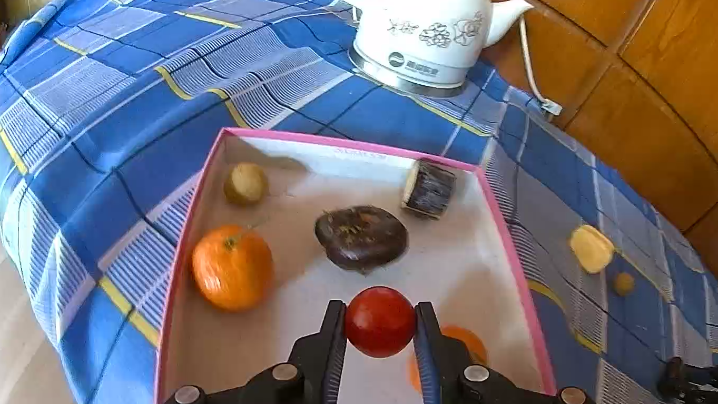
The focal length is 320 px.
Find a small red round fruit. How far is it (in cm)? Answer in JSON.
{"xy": [379, 315], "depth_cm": 10.5}
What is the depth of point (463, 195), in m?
0.242
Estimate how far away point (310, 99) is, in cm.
27.9
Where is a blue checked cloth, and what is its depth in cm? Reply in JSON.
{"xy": [268, 49], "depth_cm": 30.5}
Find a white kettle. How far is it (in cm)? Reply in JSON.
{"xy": [429, 16], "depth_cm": 27.4}
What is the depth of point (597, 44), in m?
0.357
